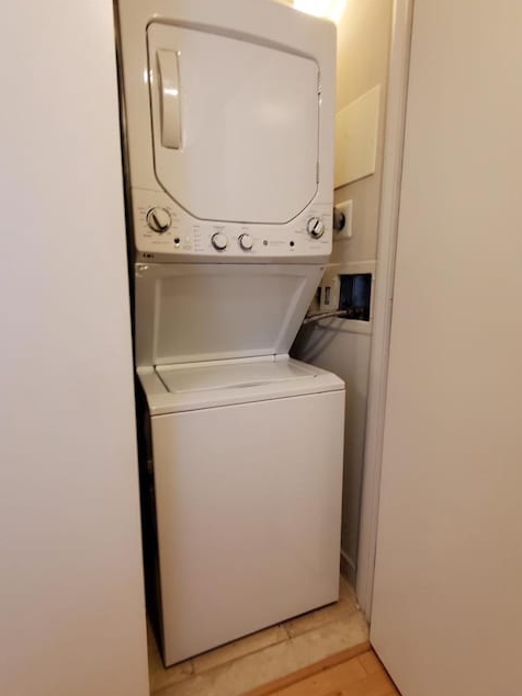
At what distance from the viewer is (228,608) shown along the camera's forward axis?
123 centimetres

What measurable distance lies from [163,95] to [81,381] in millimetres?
785

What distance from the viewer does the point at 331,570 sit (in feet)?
4.59

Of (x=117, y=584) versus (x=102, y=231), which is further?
(x=117, y=584)

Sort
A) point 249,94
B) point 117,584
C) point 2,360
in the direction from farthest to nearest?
point 249,94 → point 117,584 → point 2,360

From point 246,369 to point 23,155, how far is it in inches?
36.4

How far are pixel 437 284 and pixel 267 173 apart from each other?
611mm

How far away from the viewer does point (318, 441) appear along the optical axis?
1.24 metres

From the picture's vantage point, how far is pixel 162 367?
4.54ft

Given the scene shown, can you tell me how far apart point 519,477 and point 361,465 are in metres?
0.73

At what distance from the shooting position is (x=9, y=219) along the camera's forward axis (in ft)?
2.21

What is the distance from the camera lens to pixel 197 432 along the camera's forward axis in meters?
1.06

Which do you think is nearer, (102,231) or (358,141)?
(102,231)

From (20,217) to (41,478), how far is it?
0.53 metres

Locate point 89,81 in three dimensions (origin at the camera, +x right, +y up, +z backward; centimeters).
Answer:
(-33, 50, -69)

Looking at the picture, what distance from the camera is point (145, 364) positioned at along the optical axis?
137 centimetres

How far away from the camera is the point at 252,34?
105 cm

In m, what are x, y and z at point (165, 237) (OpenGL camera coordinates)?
(-0.27, 0.31, -1.02)

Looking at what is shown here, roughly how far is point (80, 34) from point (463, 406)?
1105mm

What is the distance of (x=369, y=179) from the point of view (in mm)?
1296

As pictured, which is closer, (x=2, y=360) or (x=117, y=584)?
(x=2, y=360)

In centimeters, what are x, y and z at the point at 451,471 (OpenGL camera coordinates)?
(48, -31, -90)

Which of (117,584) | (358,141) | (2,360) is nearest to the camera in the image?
(2,360)
